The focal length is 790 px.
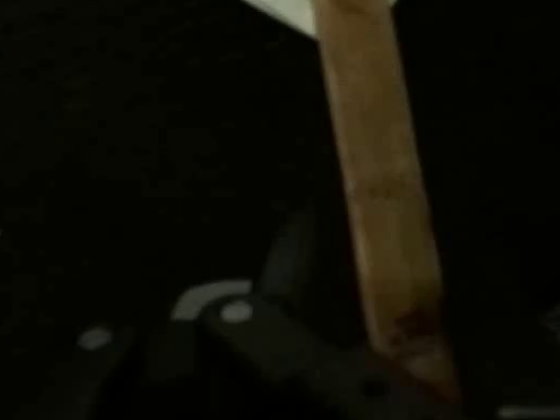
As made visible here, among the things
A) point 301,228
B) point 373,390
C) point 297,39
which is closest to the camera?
point 373,390

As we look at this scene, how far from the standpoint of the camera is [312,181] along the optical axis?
0.210 m

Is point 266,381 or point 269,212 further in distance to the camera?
point 269,212

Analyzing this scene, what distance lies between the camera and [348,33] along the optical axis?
0.546ft

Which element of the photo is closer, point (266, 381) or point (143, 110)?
point (266, 381)

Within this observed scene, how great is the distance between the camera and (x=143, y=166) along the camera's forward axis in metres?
0.207

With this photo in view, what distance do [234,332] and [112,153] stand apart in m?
0.103

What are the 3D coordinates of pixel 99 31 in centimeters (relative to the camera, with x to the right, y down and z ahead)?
(-4.2, -4.2, 19.1)

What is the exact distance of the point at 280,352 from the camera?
10.7 centimetres

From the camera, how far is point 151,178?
0.682ft

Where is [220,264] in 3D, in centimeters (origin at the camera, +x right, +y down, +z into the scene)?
(-1.6, 1.5, 22.0)

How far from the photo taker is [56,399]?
10.2cm

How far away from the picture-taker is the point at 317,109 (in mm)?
201

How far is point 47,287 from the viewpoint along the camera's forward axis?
0.221m

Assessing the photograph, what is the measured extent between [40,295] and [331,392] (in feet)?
0.482

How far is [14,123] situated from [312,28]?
0.077m

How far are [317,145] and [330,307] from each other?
4.7 cm

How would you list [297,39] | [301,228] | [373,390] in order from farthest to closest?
[297,39] → [301,228] → [373,390]

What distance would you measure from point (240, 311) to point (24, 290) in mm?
120

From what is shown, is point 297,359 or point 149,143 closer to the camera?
point 297,359

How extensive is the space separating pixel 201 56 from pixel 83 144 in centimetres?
3.8

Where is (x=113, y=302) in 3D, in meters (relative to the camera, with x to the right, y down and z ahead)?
(-0.045, 0.025, 0.224)

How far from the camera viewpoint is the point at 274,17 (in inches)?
7.28
